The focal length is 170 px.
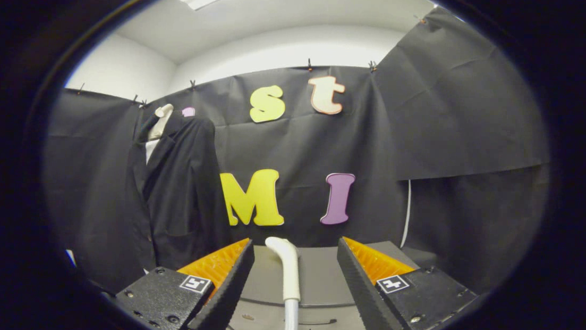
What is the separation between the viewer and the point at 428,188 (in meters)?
0.551

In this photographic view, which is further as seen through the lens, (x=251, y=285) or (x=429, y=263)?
(x=429, y=263)

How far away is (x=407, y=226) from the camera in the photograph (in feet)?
2.249

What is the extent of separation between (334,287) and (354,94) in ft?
3.192

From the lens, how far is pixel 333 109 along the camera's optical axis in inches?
32.55

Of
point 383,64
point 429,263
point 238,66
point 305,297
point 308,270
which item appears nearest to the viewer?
point 305,297

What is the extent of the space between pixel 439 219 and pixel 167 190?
0.926m

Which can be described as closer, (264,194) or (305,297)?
(305,297)

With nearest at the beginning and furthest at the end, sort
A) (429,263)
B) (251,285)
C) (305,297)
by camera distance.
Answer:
(305,297)
(251,285)
(429,263)

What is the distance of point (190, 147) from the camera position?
1.351 ft

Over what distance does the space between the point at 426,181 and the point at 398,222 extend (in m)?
0.299

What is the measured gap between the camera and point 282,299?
244mm

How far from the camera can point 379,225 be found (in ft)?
2.534

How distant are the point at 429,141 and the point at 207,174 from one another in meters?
0.736

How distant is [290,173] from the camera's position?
2.641 ft

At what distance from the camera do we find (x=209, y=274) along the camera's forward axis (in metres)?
0.078

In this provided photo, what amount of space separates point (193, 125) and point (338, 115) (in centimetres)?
67.1

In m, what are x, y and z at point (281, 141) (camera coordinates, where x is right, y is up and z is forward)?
(-0.055, 0.133, 0.844)

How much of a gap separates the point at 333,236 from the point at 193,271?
34.22 inches

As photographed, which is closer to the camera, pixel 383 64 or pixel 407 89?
pixel 407 89

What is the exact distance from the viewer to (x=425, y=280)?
0.051 m

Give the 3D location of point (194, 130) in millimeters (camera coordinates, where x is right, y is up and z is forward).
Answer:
(-277, 116, 429)

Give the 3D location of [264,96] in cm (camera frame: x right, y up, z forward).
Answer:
(-15.8, 43.4, 87.7)
